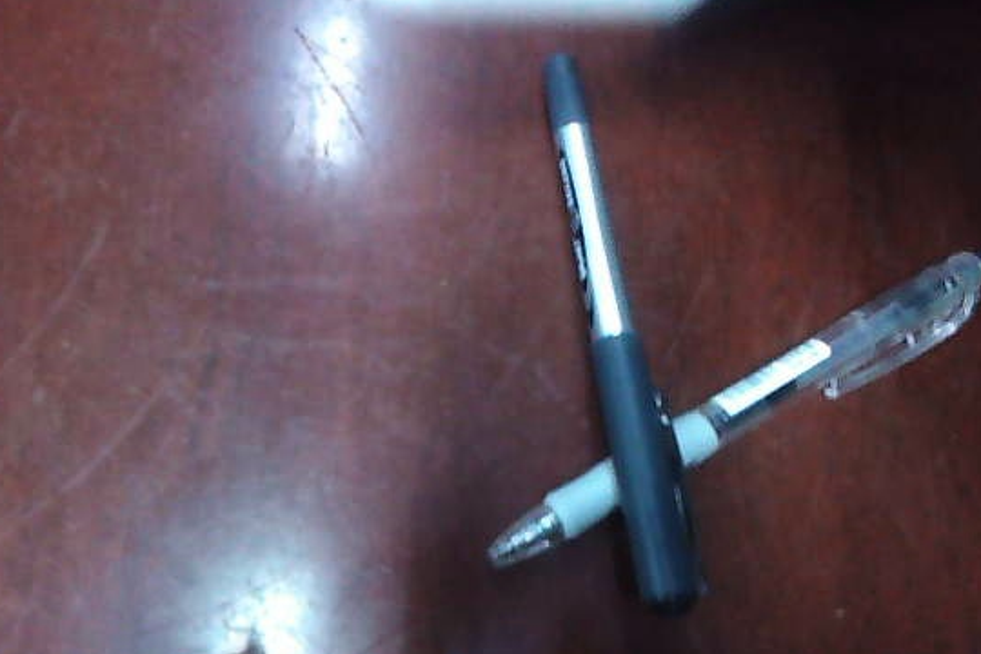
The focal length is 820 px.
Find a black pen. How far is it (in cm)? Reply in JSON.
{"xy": [638, 427], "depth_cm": 17.3}
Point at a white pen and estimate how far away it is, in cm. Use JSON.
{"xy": [896, 327], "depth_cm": 19.3}
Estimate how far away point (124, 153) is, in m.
0.210
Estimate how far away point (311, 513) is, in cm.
18.6
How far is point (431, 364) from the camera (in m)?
0.195
